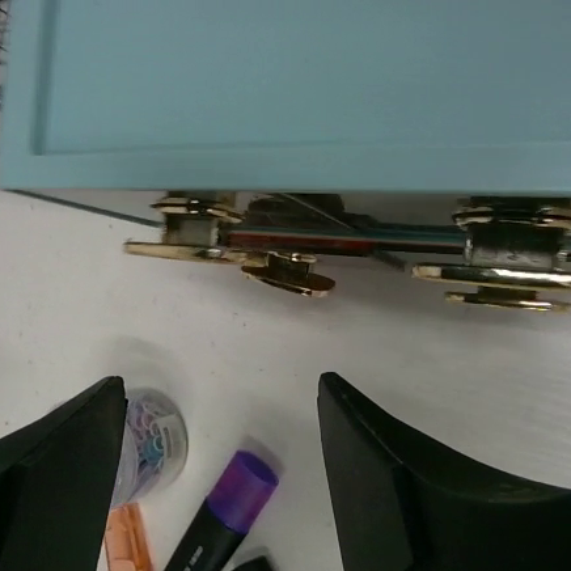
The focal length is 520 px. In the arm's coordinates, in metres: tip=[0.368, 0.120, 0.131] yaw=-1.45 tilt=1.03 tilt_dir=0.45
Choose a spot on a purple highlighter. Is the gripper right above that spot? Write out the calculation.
Purple highlighter: pixel (224, 520)
Going straight down, the gripper lands at: (337, 373)
Error right in the image ≈ -0.054 m
Error up in the image ≈ -0.071 m
Image right, in the arm's axes = (cos(yaw), sin(yaw)) = (cos(-1.45), sin(-1.45)) = (0.121, -0.993)
Image up, in the arm's axes = (-sin(yaw), cos(yaw)) = (0.993, 0.121)
Move = error right × image right + error up × image up = -0.054 × (0.121, -0.993) + (-0.071) × (0.993, 0.121) = (-0.077, 0.045) m
New position = tip + move = (0.368, 0.120) + (-0.077, 0.045) = (0.291, 0.165) m
Distance to move = √((-0.077)² + 0.045²) = 0.089 m
Lined up (within 0.02 m)? 0.089 ≥ 0.02, so no
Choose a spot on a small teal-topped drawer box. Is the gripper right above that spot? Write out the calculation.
Small teal-topped drawer box: pixel (506, 97)
Going straight down, the gripper lands at: (337, 373)
Error right in the image ≈ 0.076 m
Error up in the image ≈ 0.048 m
Image right, in the arm's axes = (cos(yaw), sin(yaw)) = (cos(-1.45), sin(-1.45)) = (0.121, -0.993)
Image up, in the arm's axes = (-sin(yaw), cos(yaw)) = (0.993, 0.121)
Move = error right × image right + error up × image up = 0.076 × (0.121, -0.993) + 0.048 × (0.993, 0.121) = (0.057, -0.070) m
New position = tip + move = (0.368, 0.120) + (0.057, -0.070) = (0.425, 0.050) m
Distance to move = √(0.057² + (-0.070)²) = 0.090 m
Lined up (within 0.02 m)? 0.090 ≥ 0.02, so no
